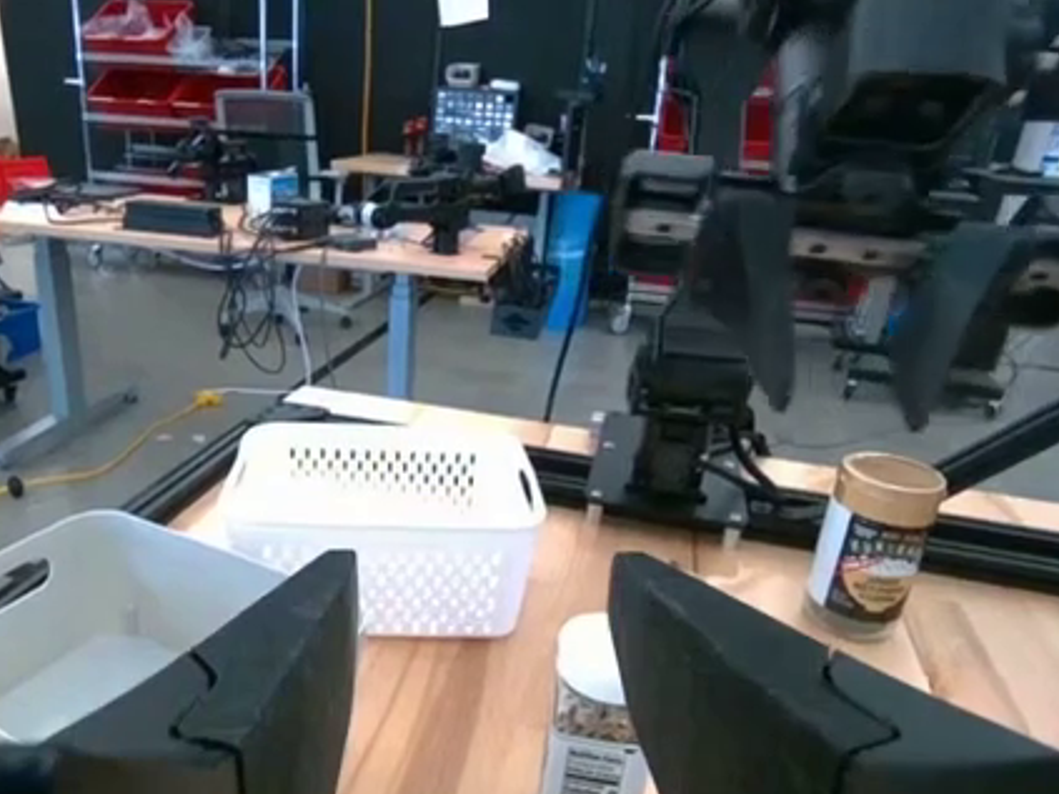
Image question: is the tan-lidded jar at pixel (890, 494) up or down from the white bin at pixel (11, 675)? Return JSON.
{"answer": "up"}
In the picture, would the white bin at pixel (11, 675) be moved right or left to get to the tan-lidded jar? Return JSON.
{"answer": "right"}
